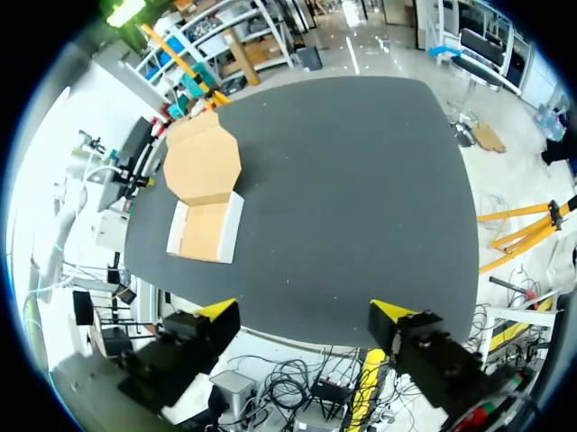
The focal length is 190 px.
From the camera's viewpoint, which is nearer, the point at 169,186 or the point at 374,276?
the point at 374,276

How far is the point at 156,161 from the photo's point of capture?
0.628 m

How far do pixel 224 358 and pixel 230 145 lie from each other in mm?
1288

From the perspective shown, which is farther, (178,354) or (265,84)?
(265,84)

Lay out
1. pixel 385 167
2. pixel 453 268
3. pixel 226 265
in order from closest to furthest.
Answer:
pixel 453 268 → pixel 385 167 → pixel 226 265

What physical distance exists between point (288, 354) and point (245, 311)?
2.519 feet

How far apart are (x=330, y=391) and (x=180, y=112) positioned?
3.560m

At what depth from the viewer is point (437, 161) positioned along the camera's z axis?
0.290 meters

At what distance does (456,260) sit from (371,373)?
902mm

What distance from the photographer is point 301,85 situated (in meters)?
0.472

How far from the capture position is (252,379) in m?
0.886

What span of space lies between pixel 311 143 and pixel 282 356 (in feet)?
3.409

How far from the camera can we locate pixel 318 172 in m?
0.360

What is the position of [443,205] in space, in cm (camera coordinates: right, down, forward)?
(25.5, -4.6, 26.9)

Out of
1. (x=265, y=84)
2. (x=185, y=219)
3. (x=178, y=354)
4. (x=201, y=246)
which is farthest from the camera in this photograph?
(x=265, y=84)

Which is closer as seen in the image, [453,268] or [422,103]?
[453,268]

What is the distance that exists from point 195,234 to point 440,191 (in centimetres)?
54.8

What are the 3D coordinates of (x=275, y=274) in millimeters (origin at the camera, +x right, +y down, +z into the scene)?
(-47, 77, 331)

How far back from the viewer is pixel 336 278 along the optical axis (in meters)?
0.297

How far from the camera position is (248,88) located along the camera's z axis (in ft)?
6.398

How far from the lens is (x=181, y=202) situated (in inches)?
17.02

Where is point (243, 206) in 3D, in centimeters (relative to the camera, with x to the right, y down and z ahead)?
(-12.4, -5.3, 39.3)

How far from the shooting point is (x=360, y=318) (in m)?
0.269
